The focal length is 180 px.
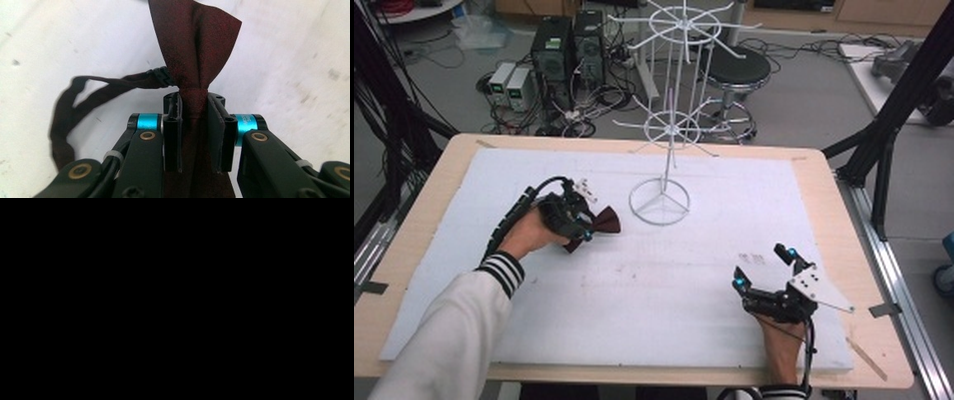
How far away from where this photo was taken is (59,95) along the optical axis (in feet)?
0.502

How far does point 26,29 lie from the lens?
0.557ft

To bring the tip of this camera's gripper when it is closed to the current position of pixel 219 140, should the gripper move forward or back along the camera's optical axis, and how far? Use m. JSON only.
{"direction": "back", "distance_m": 0.041}

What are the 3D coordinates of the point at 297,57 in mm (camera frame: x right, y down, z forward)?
(104, -34, 149)

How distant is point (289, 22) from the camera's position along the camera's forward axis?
0.157 metres

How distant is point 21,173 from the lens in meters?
0.140

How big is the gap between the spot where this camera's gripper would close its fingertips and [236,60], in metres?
0.070

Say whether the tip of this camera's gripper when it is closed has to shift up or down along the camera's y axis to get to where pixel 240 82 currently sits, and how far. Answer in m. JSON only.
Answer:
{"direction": "up", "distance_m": 0.019}

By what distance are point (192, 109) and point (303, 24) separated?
0.477 ft

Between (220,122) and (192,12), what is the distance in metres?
0.053

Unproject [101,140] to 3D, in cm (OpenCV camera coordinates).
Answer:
(-5.9, 3.3, 14.3)

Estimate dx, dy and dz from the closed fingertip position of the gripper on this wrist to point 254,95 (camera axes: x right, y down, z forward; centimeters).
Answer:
(5.4, -0.9, 3.2)

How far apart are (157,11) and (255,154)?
0.072 metres

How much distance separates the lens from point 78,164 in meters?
0.055

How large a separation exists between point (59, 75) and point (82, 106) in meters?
0.038

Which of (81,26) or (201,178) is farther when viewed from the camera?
(81,26)

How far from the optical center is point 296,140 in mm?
135

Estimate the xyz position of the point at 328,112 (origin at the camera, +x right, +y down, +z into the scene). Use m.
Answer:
(0.121, 0.011, 0.138)

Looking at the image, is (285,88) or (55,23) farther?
(55,23)

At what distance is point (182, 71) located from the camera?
3.26 inches

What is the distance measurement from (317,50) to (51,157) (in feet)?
0.774

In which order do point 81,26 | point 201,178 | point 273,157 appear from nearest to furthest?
point 273,157, point 201,178, point 81,26

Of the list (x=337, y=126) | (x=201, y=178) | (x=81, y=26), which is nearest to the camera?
(x=201, y=178)

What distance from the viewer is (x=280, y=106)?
0.141 m

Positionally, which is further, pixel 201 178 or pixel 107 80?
pixel 107 80

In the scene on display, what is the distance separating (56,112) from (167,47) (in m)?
0.122

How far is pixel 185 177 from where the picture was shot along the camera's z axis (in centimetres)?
7.9
